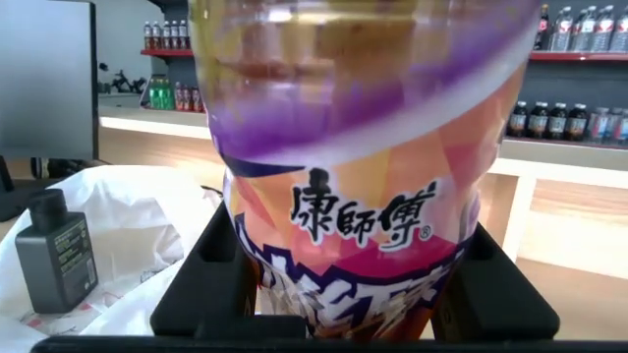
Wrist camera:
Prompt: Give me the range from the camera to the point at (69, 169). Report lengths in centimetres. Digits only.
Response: 79.2

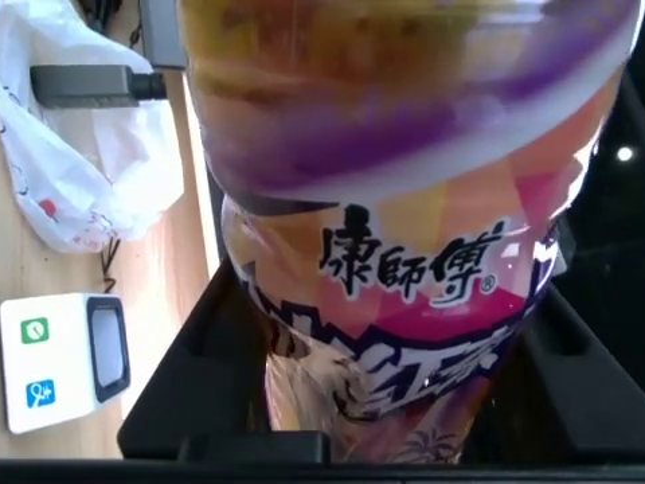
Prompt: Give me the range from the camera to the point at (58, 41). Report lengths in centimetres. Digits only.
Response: 48.8

